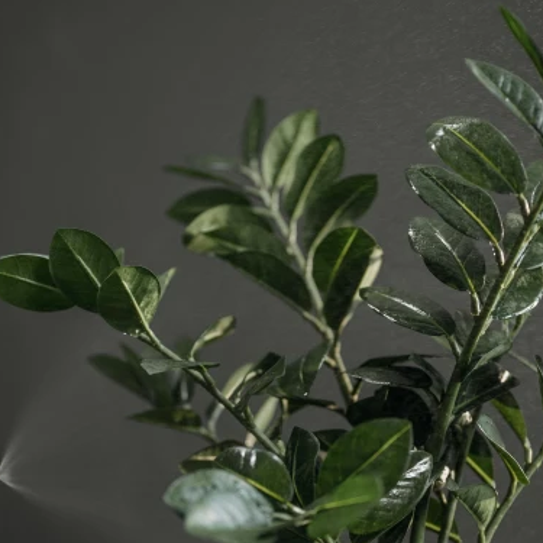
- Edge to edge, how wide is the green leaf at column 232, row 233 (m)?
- About 0.033 m.
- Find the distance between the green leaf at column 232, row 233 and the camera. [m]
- Looks like 1.115 m.
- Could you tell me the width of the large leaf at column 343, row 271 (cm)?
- Somewhere near 4.3 cm.
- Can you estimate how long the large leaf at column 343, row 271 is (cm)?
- Around 6.8 cm long.
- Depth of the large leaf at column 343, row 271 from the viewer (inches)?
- Roughly 42.8 in.
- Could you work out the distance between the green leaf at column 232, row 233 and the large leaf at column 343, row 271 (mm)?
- About 84 mm apart.
